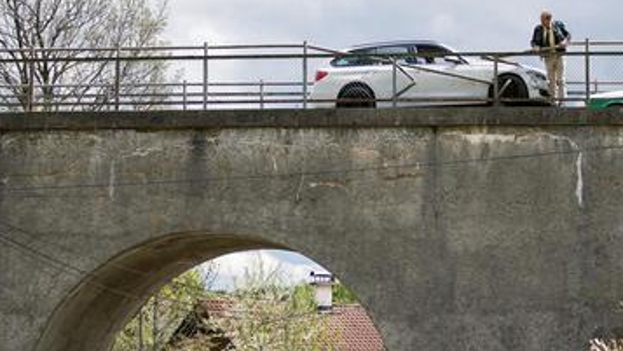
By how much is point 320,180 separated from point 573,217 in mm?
3799

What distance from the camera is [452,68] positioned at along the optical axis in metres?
25.1

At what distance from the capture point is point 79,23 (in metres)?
43.6

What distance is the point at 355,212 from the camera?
23.5 m

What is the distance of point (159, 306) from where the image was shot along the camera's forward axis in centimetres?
4740

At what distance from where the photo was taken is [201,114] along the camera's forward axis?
24.2 m

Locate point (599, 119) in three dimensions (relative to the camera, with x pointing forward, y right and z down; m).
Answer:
(23.29, 4.27, -0.83)

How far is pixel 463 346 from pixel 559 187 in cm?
275

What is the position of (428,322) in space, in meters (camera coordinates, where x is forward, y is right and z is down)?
(22.98, 1.70, 2.14)

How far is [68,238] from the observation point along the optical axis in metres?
24.3

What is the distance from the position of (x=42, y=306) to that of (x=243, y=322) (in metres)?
22.3

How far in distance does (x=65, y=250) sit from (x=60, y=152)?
5.04 feet

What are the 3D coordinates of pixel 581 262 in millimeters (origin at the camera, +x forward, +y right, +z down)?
(22902, 3945, 1273)

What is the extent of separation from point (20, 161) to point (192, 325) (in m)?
24.8

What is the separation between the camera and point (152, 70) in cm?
4116

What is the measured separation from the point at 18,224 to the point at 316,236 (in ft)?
15.4

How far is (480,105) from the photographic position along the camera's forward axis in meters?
24.6

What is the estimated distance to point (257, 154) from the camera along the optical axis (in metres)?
24.0
